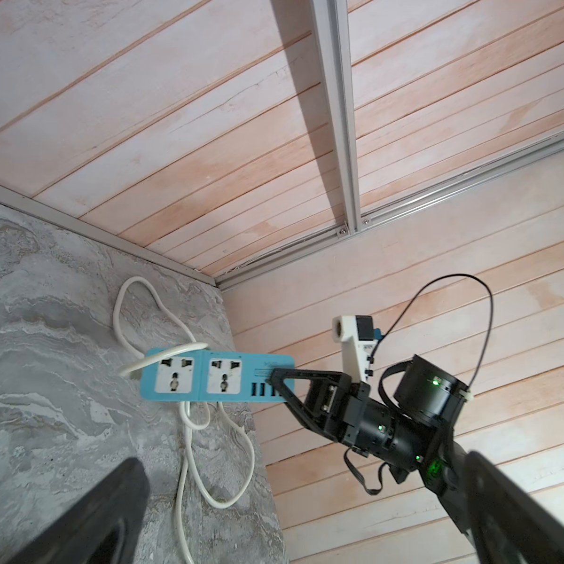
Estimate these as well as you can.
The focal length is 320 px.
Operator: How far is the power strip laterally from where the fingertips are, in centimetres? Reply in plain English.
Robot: From here, 11.6 cm to the left.
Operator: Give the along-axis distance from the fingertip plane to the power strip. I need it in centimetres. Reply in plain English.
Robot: Roughly 21.5 cm ahead of the tips.
